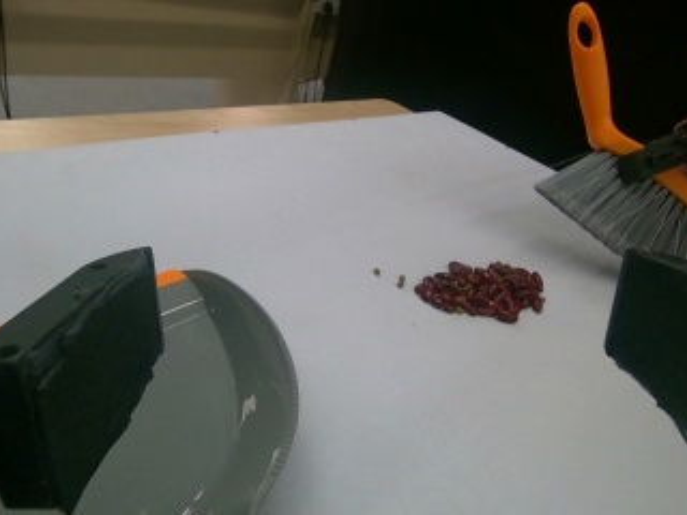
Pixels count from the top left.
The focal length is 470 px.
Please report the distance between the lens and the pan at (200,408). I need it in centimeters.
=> around 20.4 centimeters
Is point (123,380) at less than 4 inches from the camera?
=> yes
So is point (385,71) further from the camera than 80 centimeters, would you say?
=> yes
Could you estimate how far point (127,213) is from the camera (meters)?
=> around 0.310 meters
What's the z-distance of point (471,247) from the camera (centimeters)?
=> around 39.3 centimeters
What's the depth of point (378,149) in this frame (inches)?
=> around 21.0 inches
